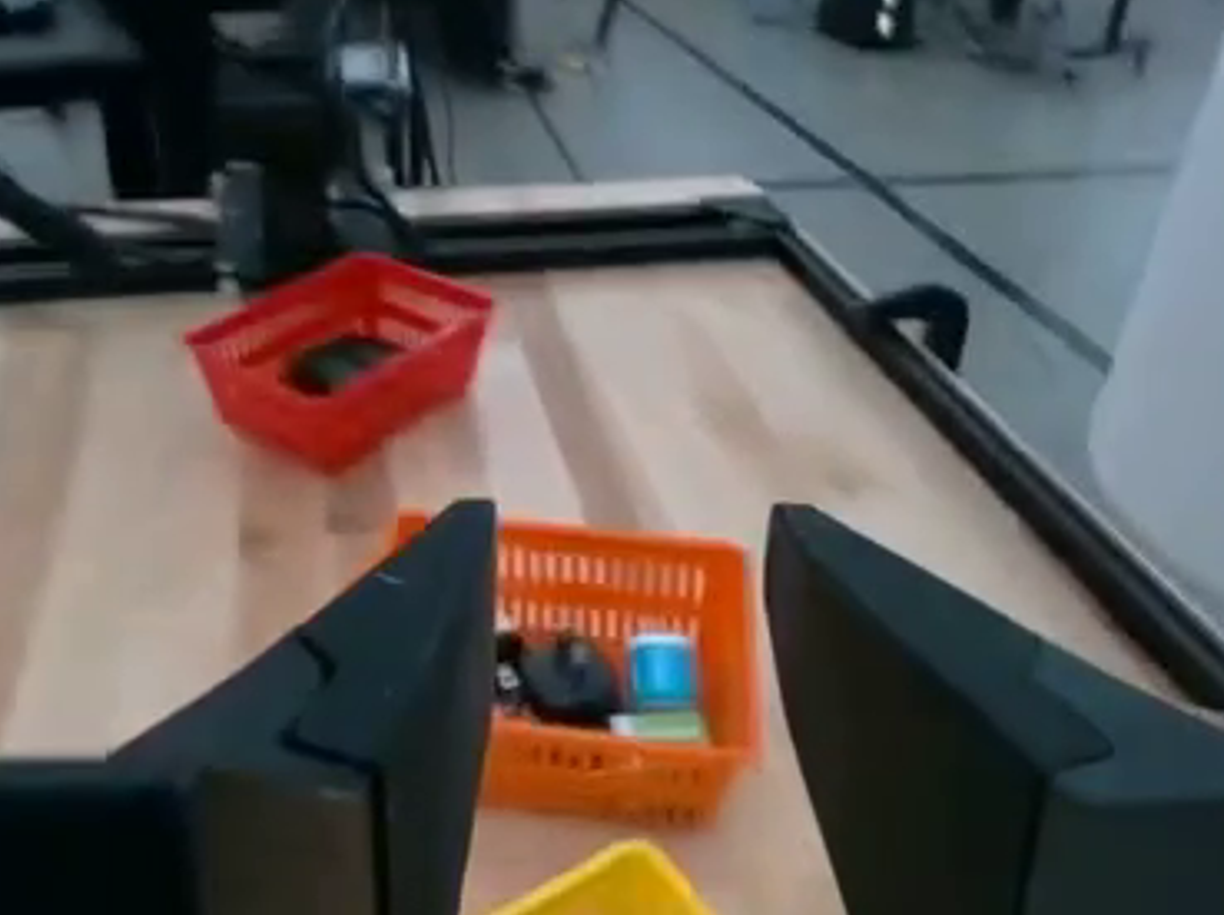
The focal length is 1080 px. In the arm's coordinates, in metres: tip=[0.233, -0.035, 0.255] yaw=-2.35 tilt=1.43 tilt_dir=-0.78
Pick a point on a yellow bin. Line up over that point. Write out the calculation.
Yellow bin: at (621, 906)
Where the gripper would land: below the image
Gap right in the image ≈ 0.024 m
Gap up in the image ≈ 0.118 m
Image right, in the arm's axes = (cos(yaw), sin(yaw)) = (cos(-2.35), sin(-2.35)) = (-0.703, -0.711)
Image up, in the arm's axes = (-sin(yaw), cos(yaw)) = (0.711, -0.703)
Move = gap right · image right + gap up · image up = 0.024 · (-0.703, -0.711) + 0.118 · (0.711, -0.703) = (0.067, -0.100) m
New position = tip + move = (0.233, -0.035) + (0.067, -0.100) = (0.300, -0.135) m
Length of the move = √(0.067² + (-0.100)²) = 0.120 m
Lined up before moving (within 0.02 m)? 0.120 ≥ 0.02, so no
